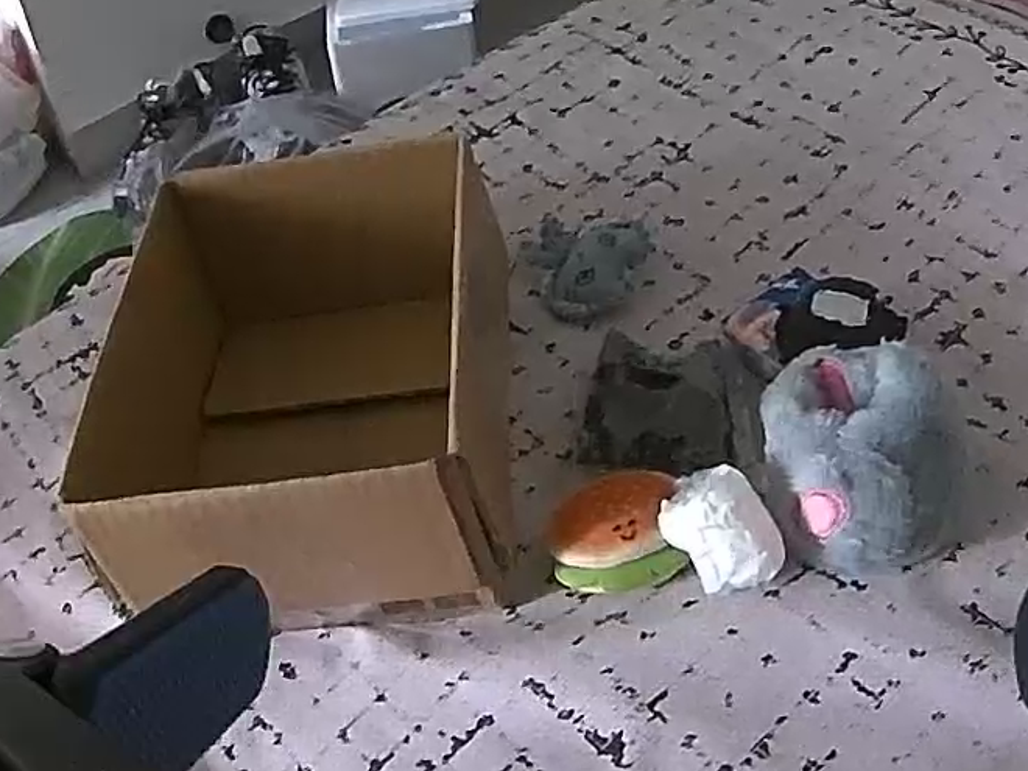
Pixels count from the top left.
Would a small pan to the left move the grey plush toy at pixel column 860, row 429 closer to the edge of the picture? yes
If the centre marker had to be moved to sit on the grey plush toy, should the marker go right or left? right
